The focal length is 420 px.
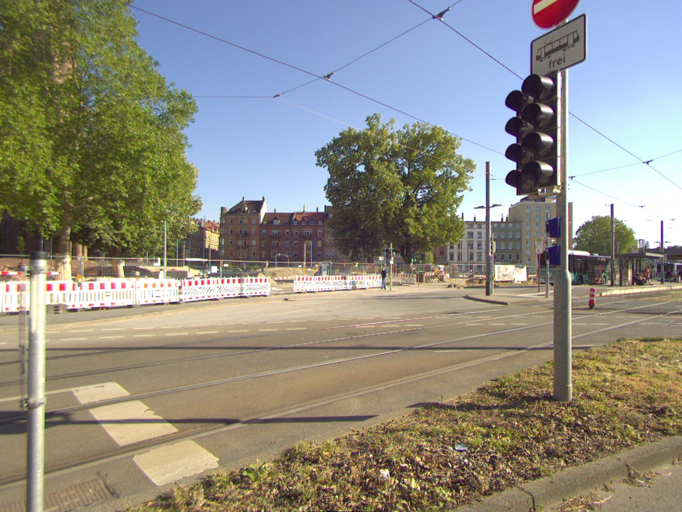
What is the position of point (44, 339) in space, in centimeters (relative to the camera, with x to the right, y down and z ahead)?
(-582, 158, 820)

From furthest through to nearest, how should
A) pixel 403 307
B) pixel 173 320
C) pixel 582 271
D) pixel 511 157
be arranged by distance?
pixel 582 271 → pixel 403 307 → pixel 173 320 → pixel 511 157

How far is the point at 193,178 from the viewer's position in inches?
1623

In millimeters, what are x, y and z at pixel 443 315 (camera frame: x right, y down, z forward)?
(3099, 1744, 12763)

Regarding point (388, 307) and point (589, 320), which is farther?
point (388, 307)

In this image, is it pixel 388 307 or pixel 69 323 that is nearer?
pixel 69 323

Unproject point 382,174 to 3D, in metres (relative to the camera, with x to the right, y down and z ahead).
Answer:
(4.83, -9.08, 48.89)

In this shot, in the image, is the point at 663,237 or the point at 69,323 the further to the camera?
the point at 663,237

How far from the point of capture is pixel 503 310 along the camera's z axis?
14.6 metres

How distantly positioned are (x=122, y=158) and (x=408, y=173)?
36.1 metres

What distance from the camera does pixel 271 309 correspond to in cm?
1479

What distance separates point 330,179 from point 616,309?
4622 cm

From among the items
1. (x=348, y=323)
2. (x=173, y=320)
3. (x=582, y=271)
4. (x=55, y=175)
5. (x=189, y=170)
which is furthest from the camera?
(x=582, y=271)

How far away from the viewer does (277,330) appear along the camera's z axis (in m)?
9.44

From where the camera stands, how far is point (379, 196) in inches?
1916

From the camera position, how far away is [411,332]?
376 inches

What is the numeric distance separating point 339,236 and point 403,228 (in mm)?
10162

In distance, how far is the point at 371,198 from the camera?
5028 centimetres

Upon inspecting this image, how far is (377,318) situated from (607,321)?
665cm

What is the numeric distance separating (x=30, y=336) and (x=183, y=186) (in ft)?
91.9

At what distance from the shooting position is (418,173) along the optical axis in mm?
54289

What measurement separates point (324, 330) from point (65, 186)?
28.0 meters

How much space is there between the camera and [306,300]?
19282mm
